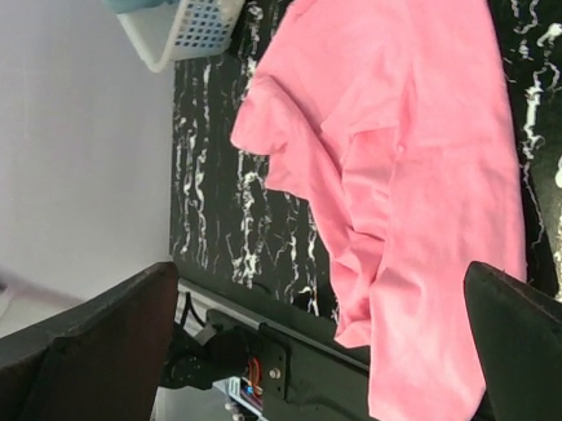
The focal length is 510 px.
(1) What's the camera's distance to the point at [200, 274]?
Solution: 81.2 cm
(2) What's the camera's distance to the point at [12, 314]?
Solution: 47.6 cm
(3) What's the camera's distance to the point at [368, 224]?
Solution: 50.7 cm
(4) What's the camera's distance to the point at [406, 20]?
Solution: 46.3 cm
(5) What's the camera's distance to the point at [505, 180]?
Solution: 37.7 cm
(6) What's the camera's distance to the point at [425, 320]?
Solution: 39.0 cm
